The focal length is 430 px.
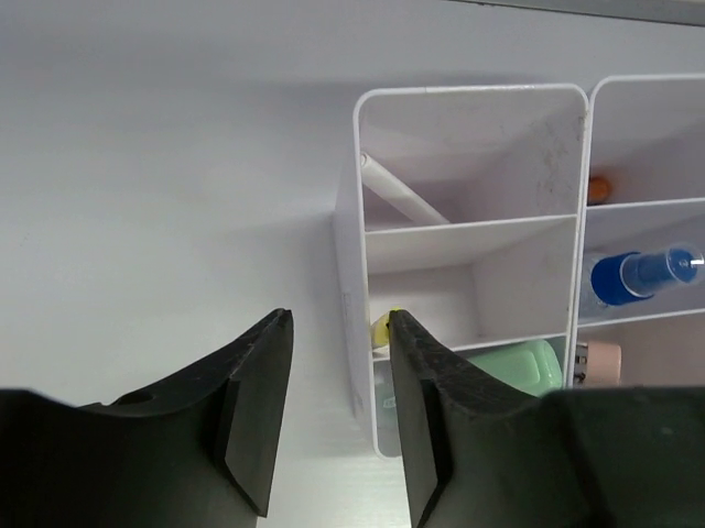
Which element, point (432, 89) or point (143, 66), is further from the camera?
point (143, 66)

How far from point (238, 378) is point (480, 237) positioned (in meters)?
0.145

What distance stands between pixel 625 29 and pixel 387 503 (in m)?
0.402

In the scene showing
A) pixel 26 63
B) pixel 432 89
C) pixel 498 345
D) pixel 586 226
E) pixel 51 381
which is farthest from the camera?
pixel 26 63

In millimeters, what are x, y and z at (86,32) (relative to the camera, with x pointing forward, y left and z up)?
(284, 179, 159)

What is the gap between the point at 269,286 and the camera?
27.2cm

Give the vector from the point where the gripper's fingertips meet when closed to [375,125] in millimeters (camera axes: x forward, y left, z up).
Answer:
(27, -14, 75)

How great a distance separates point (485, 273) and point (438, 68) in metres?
0.159

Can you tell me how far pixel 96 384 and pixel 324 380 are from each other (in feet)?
0.437

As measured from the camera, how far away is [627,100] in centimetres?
18.7

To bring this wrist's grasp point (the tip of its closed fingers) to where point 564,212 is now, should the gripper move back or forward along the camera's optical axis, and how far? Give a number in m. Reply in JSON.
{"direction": "forward", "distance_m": 0.039}

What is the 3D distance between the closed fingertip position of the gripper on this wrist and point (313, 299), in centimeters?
12.7

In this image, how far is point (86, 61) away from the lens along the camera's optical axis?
0.281m

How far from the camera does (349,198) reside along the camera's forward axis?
188mm

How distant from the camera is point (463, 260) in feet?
0.876

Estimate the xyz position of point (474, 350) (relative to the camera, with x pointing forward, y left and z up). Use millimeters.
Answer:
(206, -57, -38)

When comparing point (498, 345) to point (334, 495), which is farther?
point (334, 495)

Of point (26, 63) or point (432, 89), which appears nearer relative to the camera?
point (432, 89)

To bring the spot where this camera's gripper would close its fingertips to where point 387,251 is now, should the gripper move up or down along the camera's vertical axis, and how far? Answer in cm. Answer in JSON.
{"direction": "up", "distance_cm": 2.5}

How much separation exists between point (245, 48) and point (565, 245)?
24.7cm

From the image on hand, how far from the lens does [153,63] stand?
0.287 meters

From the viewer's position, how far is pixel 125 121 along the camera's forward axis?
10.93 inches

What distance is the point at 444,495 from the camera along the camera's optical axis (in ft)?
0.225

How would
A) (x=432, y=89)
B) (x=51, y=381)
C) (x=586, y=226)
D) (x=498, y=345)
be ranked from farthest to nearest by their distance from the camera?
(x=51, y=381) → (x=586, y=226) → (x=498, y=345) → (x=432, y=89)

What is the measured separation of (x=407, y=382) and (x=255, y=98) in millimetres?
253

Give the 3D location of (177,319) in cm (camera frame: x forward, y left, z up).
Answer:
(26.1, 10.8, -3.0)

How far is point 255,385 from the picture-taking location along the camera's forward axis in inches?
3.91
